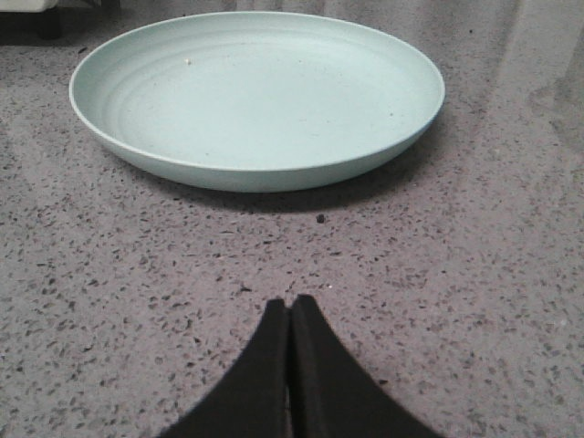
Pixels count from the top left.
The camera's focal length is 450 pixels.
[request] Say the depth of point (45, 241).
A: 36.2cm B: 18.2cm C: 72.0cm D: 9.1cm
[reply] B
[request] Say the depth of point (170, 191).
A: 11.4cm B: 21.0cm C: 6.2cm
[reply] B
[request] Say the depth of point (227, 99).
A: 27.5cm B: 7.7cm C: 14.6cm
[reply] A
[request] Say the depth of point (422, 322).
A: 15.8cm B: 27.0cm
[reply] A
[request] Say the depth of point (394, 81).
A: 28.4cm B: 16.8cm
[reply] A
